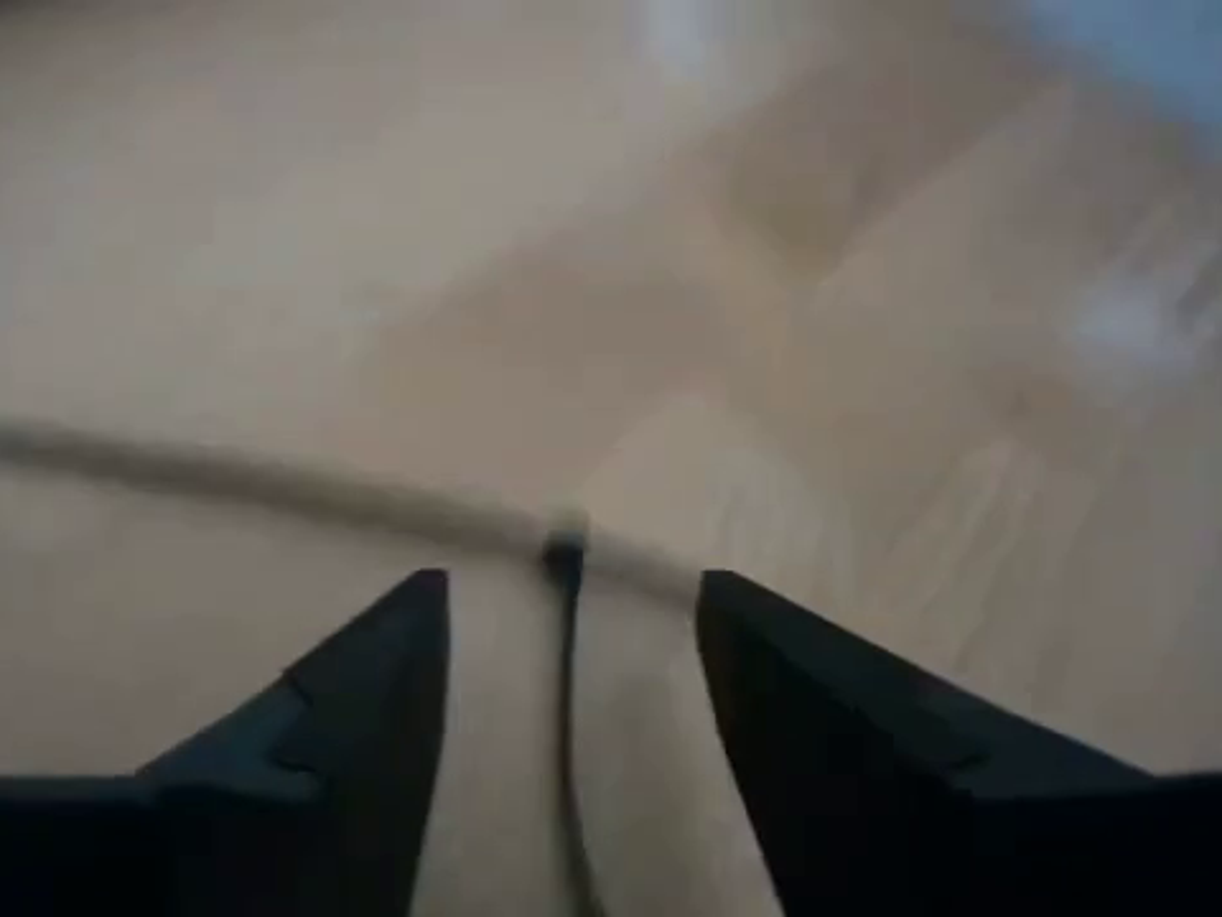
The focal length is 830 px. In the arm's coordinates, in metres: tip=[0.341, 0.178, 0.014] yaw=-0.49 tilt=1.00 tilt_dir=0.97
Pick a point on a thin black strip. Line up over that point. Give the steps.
Thin black strip: at (568, 689)
Spot straight below the gripper: (562, 648)
Error right in the image ≈ 0.001 m
Error up in the image ≈ -0.006 m
Image right, in the arm's axes = (cos(yaw), sin(yaw)) = (cos(-0.49), sin(-0.49)) = (0.882, -0.471)
Image up, in the arm's axes = (-sin(yaw), cos(yaw)) = (0.471, 0.882)
Move = error right · image right + error up · image up = 0.001 · (0.882, -0.471) + (-0.006) · (0.471, 0.882) = (-0.002, -0.006) m
New position = tip + move = (0.341, 0.178) + (-0.002, -0.006) = (0.339, 0.172) m
Distance to move = √((-0.002)² + (-0.006)²) = 0.006 m
Already lined up (within 0.02 m)? 0.006 < 0.02, so yes
